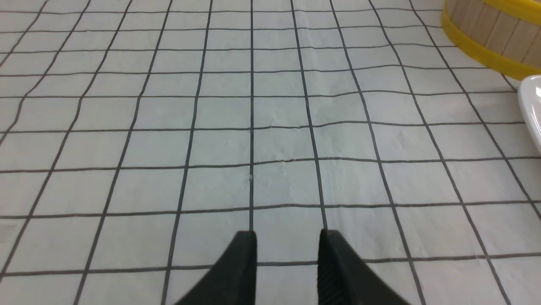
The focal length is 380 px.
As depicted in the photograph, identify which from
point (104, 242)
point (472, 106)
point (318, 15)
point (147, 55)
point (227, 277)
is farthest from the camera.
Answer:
point (318, 15)

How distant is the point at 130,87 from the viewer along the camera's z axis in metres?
0.354

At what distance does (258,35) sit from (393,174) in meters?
0.227

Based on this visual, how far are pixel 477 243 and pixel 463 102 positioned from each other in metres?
0.149

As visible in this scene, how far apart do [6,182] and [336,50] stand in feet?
1.038

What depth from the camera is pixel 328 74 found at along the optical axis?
0.372m

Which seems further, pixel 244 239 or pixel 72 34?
pixel 72 34

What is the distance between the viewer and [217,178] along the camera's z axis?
28.0 cm

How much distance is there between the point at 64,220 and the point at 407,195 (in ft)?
0.767

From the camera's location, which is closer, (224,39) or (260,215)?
(260,215)

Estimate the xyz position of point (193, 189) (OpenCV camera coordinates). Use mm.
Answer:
(-57, 23, 273)

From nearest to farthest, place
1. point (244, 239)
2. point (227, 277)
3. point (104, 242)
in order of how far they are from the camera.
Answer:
point (227, 277)
point (244, 239)
point (104, 242)

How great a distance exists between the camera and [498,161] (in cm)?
29.6

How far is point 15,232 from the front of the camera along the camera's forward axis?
0.810 feet

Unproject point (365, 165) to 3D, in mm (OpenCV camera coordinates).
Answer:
(70, 6, 290)

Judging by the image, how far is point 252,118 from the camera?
326 millimetres

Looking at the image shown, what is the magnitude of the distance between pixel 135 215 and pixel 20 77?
0.699 feet

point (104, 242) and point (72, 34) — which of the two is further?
point (72, 34)

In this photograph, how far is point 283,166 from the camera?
28.9cm

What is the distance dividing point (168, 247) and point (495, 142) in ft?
0.866

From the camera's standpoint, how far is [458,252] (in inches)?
9.49

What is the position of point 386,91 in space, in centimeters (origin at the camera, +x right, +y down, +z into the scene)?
(10.4, -6.1, 35.4)

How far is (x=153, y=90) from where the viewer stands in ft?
1.154
